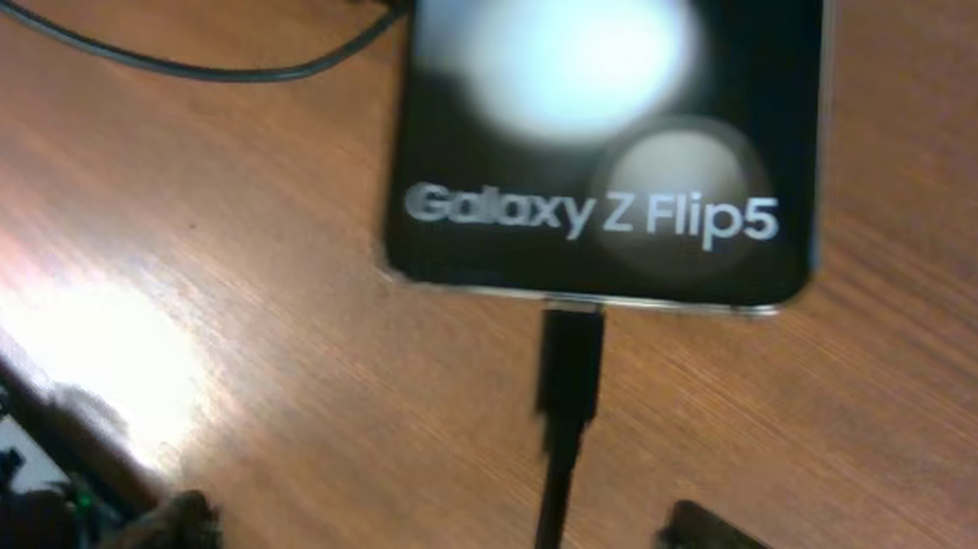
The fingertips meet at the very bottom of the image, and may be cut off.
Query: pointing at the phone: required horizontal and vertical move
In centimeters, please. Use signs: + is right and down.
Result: 2.7, -5.4
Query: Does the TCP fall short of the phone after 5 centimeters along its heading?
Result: no
